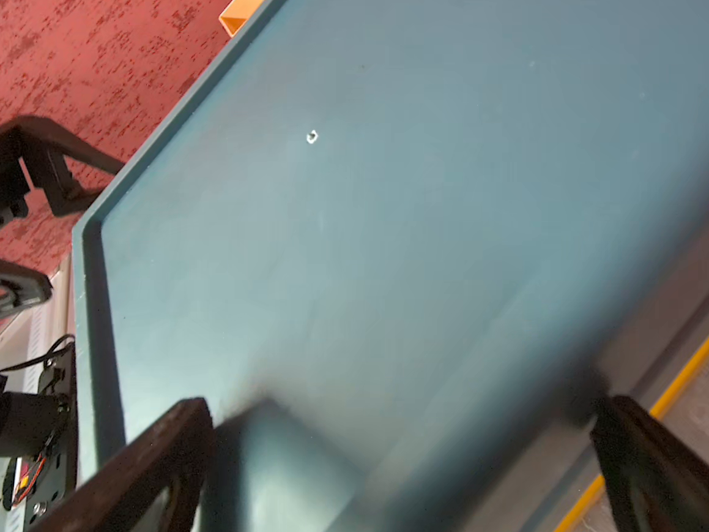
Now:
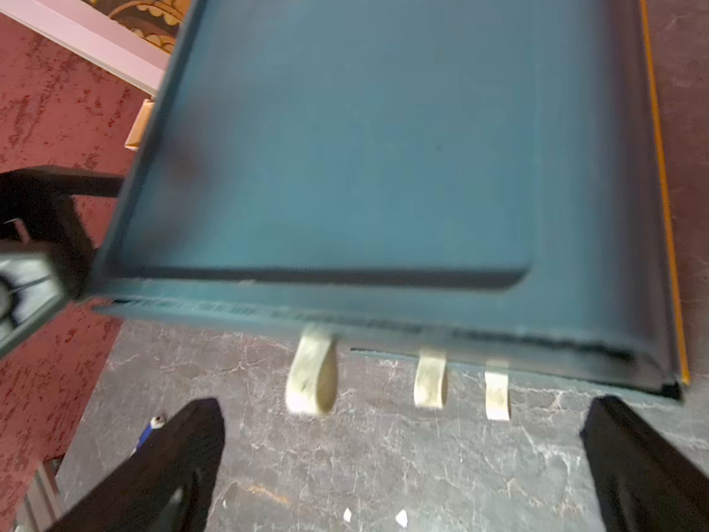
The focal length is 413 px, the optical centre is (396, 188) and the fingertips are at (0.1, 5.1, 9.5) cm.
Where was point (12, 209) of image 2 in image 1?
[19, 149]
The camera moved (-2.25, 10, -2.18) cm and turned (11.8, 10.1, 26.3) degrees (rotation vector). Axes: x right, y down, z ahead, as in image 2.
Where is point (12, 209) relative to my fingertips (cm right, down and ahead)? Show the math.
In image 1: (19, 149)
Lens distortion: small
Corrected for the turn = (19, 149) rotated by (-11.8, -10.1, -26.3) degrees = (-115, 471)
Disparity in y = 471 - 209 = 262 px
Pixels from centre = 471 - 188 = 283 px
Depth = (focal length * move down - pixels from centre * move ahead) / disparity = (413 * 10 - 283 * (-2.18)) / 262 = (4130 - (-616.94)) / 262 = 4746.94 / 262 = 18.1 cm
Right of the camera = (x - centre x) * depth / focal length = (12 - 396) * 18.1 / 413 = -16.8 cm
Down from the camera = (y - centre y) * depth / focal length = (209 - 188) * 18.1 / 413 = 0.9 cm
Offset = (right, down, depth) - fingertips = (-16.8, 0.9, 18.1) - (0.1, 5.1, 9.5) = (-16.9, -4.2, 8.6) cm
Between the fingers? no
